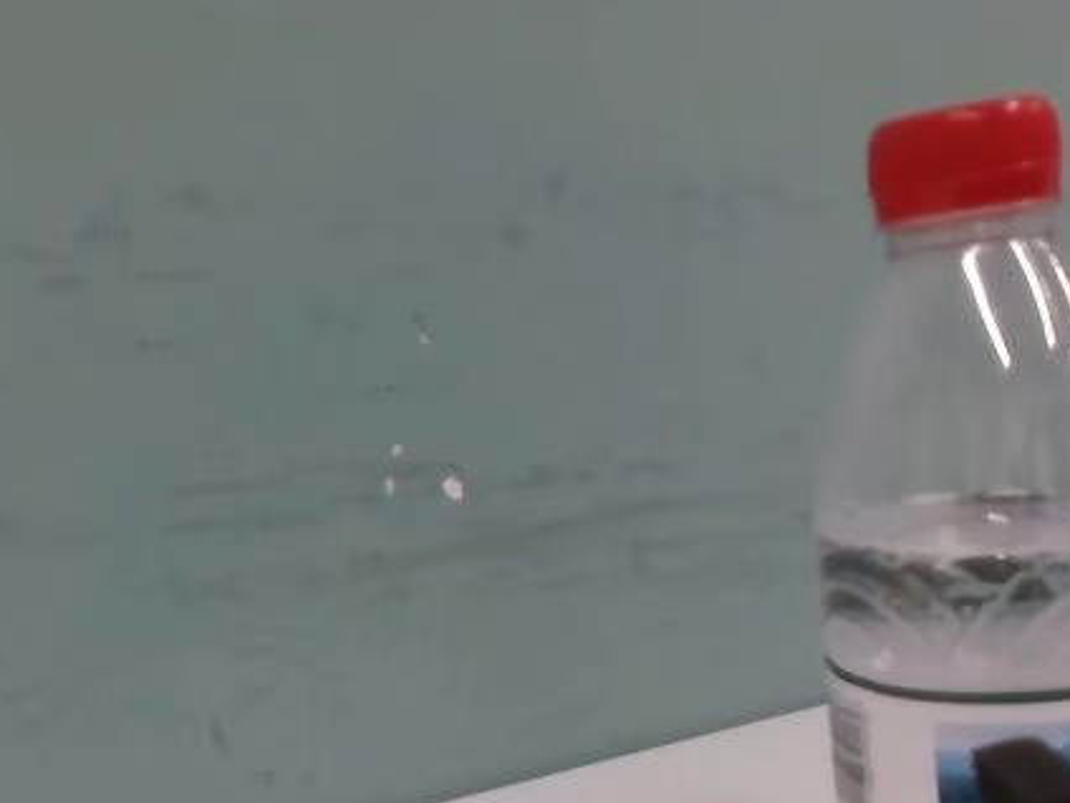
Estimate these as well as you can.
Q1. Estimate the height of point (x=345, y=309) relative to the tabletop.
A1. 7.6 inches.

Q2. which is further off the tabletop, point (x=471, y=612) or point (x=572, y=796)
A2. Point (x=471, y=612).

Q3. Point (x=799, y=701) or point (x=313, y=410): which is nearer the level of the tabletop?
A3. Point (x=799, y=701).

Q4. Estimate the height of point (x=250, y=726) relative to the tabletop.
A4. 1.8 inches.

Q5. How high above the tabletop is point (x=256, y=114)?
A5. 10.4 inches.

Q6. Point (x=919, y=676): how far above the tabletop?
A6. 5.2 inches.

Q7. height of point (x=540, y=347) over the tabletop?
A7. 6.7 inches.

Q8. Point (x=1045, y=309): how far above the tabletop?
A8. 7.6 inches.

